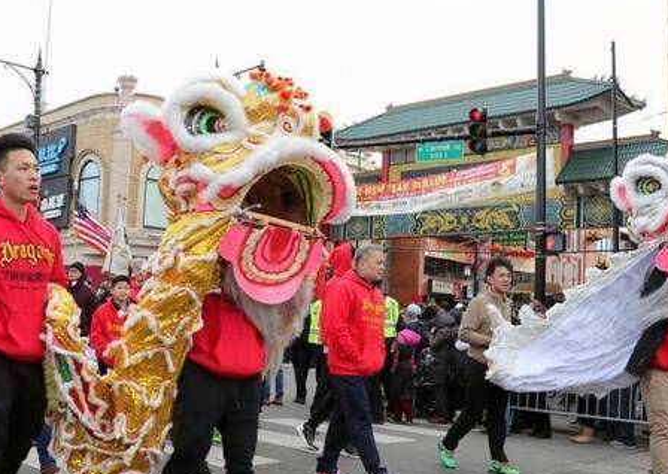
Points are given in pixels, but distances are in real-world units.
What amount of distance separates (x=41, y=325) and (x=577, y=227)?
715 inches

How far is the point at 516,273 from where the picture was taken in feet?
116

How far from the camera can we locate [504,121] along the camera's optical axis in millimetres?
22699

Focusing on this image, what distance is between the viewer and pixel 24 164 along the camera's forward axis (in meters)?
3.67

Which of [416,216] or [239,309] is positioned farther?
[416,216]

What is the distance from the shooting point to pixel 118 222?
1556cm

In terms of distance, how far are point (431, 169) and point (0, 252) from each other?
20.6 metres

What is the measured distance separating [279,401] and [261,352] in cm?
733

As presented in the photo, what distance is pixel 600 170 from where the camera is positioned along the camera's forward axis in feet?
63.7

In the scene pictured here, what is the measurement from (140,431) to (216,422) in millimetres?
391

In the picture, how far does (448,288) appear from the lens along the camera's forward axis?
120 feet

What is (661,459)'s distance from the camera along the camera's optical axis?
5489 millimetres

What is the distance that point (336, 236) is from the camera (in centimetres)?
2505

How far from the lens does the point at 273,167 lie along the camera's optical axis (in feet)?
12.5

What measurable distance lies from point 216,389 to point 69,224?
94.1 feet

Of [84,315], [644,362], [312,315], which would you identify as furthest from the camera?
[312,315]

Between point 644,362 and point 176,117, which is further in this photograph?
point 644,362

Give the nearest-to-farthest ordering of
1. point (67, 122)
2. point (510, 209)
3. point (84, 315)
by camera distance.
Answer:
1. point (84, 315)
2. point (510, 209)
3. point (67, 122)

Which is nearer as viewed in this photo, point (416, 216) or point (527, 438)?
point (527, 438)

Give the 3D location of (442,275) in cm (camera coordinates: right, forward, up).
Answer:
(498, 3714, -176)

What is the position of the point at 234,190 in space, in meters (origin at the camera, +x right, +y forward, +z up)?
(-0.46, 3.72, 0.22)

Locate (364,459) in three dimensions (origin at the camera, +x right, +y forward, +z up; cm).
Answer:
(21, 542, -152)

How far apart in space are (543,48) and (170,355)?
10.3 metres
